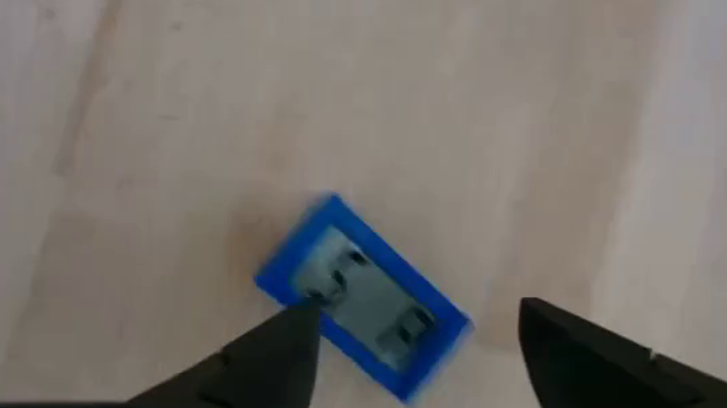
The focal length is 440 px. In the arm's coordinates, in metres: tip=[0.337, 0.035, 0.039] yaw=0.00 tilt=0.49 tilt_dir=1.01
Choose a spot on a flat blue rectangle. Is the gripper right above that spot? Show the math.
Flat blue rectangle: pixel (362, 297)
Spot straight below the gripper: (384, 305)
Offset right in the image ≈ -0.007 m
Offset up in the image ≈ 0.003 m
Image right, in the arm's axes = (cos(yaw), sin(yaw)) = (cos(0.00), sin(0.00)) = (1.000, 0.000)
Image up, in the arm's axes = (-sin(yaw), cos(yaw)) = (0.000, 1.000)
Move = offset right × image right + offset up × image up = -0.007 × (1.000, 0.000) + 0.003 × (0.000, 1.000) = (-0.007, 0.003) m
Goal = tip + move = (0.337, 0.035) + (-0.007, 0.003) = (0.330, 0.038) m
Length of the move = √((-0.007)² + 0.003²) = 0.008 m
Lined up (within 0.02 m)? 0.008 < 0.02, so yes
